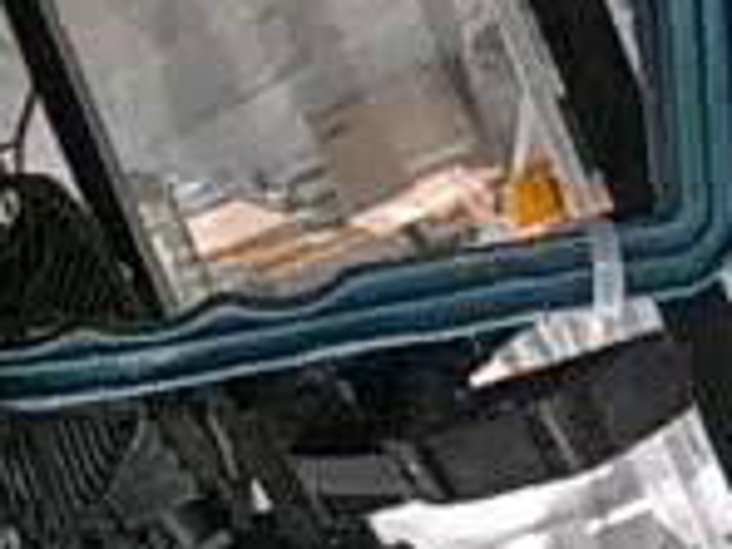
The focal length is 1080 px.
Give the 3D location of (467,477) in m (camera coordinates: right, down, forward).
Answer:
(0.030, 0.059, 0.307)

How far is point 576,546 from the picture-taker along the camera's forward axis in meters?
0.708

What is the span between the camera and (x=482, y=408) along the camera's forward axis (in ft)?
1.016

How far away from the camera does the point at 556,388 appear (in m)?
0.297

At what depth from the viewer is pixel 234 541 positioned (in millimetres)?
441

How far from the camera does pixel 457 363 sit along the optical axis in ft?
1.129

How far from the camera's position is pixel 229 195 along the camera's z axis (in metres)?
0.909

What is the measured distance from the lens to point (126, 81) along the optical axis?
38.46 inches

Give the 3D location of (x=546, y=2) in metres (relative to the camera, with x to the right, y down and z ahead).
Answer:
(0.108, -0.159, 0.641)

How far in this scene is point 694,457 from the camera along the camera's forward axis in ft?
2.016

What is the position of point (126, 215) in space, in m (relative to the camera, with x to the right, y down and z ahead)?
(-0.202, -0.048, 0.953)

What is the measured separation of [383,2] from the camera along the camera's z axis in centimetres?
79.0

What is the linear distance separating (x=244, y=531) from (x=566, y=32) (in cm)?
35.6
